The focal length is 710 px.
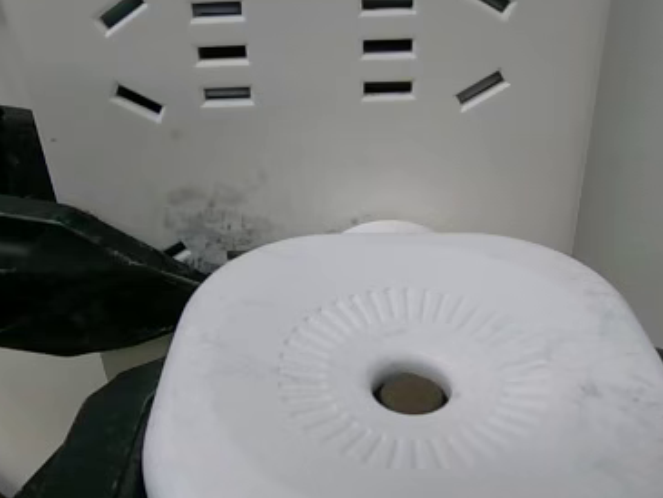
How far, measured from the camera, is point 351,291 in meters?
0.086

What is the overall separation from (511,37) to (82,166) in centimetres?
6.9

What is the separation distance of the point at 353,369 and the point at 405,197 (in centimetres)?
4.5

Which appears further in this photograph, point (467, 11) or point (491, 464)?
point (467, 11)

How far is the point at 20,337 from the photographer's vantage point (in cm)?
11.9

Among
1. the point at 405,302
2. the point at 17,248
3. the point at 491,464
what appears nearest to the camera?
the point at 491,464

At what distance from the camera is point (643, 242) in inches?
5.98

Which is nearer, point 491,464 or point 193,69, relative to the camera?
point 491,464

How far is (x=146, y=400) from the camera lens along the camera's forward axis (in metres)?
0.080

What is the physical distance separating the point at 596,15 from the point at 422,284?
0.159 ft

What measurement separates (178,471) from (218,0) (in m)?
0.065

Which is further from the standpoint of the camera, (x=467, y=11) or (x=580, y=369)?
(x=467, y=11)

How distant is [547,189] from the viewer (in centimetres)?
11.7

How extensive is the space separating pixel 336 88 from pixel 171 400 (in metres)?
0.054

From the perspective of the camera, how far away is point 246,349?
7.7 centimetres

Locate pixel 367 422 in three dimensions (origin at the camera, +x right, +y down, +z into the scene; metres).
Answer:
(0.004, 0.017, 0.069)

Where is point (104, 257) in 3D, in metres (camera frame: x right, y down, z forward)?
(-0.035, 0.002, 0.111)

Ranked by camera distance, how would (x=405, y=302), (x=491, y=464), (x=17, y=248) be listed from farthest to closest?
(x=17, y=248), (x=405, y=302), (x=491, y=464)

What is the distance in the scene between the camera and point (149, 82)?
4.19 inches

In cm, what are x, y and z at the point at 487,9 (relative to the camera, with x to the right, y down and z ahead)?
(2.1, -3.3, 9.9)

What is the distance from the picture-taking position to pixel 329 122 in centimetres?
10.8

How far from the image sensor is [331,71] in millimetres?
104
